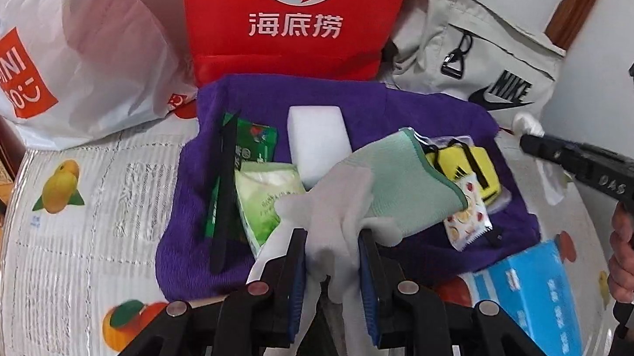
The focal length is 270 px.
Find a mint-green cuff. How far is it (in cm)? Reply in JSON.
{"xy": [393, 178], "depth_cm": 16.0}
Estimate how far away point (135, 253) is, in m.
0.173
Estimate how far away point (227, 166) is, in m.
0.198
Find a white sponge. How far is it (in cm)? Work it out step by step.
Pixel: (320, 140)
Edges: (290, 150), (347, 134)
Size in pixels = sqrt((347 - 290)**2 + (150 - 134)**2) = 59 px
Actual size ~ 5.4 cm
Depth = focal length * actual size / size in pixels = 270 * 5.4 / 59 = 24.7 cm
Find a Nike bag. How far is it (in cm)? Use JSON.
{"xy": [480, 62], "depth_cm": 29.2}
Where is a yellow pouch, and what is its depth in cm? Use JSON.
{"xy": [467, 167], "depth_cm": 26.7}
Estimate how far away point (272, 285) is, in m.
0.078
